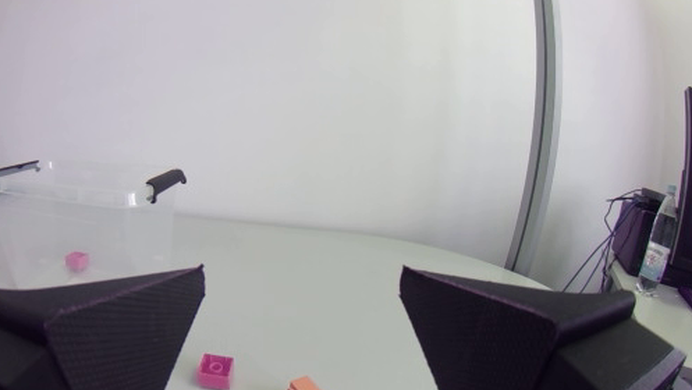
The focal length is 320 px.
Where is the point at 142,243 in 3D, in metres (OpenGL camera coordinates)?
(-0.238, -0.058, -0.316)

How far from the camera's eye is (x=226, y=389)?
0.250m

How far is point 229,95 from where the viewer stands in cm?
71.7

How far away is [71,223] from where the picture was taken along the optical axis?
0.808ft

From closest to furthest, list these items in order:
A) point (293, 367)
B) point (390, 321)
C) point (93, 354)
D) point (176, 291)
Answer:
1. point (93, 354)
2. point (176, 291)
3. point (293, 367)
4. point (390, 321)

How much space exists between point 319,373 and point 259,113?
61.5cm

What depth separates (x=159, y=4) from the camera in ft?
2.058

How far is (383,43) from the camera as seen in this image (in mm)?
751

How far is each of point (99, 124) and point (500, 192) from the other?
118.4cm

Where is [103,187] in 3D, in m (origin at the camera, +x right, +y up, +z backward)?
(-0.376, 0.012, -0.390)

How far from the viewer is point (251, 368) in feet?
0.961

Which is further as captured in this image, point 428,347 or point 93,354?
point 428,347

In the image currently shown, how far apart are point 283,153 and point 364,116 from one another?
223 millimetres

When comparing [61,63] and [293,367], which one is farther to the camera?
[61,63]

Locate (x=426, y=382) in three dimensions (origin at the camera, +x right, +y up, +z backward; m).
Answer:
(0.098, -0.210, -0.307)

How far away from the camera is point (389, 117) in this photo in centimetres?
79.2

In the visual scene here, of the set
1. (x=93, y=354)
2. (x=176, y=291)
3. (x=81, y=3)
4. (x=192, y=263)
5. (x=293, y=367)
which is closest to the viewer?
(x=93, y=354)

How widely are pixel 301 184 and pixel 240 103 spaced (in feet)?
0.837

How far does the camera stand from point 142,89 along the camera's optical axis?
2.201ft

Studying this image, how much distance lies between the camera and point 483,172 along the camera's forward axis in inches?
34.12

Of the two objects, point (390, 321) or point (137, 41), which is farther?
point (137, 41)

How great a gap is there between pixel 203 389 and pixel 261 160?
1.941ft

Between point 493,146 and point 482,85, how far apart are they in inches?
7.06
